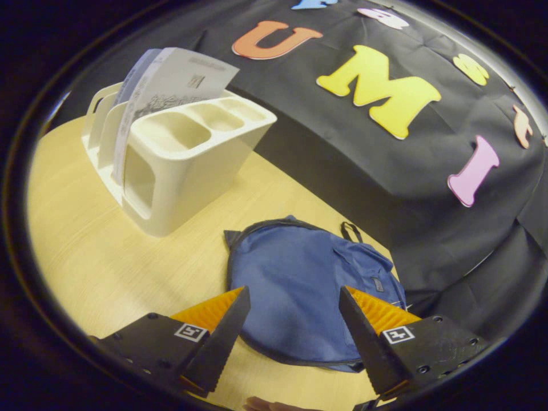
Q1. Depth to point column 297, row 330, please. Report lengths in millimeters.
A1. ~170 mm

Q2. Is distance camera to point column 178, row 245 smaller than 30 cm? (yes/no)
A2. Yes

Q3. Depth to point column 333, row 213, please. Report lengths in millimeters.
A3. ~629 mm

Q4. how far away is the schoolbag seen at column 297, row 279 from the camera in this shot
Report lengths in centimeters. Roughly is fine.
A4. ~23 cm

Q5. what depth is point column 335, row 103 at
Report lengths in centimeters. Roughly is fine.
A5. ~52 cm

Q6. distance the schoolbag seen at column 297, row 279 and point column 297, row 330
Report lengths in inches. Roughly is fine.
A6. ~3 in

